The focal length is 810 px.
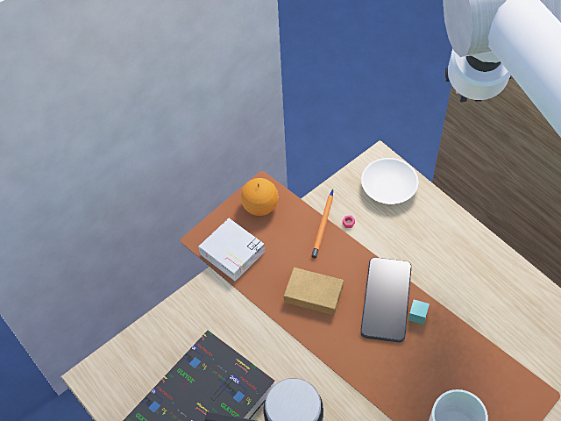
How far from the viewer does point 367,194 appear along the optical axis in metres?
1.406

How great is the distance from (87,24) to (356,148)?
3.800 ft

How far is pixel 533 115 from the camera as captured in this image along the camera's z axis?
1.449 m

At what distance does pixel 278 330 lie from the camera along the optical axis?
1.293 metres

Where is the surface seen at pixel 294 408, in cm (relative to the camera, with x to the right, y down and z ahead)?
(2.0, 27.1, 111.1)

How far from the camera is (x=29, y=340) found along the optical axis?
168.8 centimetres

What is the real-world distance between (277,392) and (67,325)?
76.9 cm

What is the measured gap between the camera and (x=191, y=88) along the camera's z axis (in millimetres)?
1520

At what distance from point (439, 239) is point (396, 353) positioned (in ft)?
0.751

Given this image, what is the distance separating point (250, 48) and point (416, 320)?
0.624 m

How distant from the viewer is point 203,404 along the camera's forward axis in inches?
47.14

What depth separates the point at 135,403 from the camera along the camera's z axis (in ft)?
4.052

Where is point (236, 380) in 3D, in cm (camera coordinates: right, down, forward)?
(-6.6, 25.3, 121.6)

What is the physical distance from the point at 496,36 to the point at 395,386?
579 mm

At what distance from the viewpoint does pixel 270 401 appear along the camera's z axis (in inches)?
44.02

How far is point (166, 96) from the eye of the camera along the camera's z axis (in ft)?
4.872

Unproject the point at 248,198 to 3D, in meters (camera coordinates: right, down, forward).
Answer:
(-0.054, -0.020, 1.374)
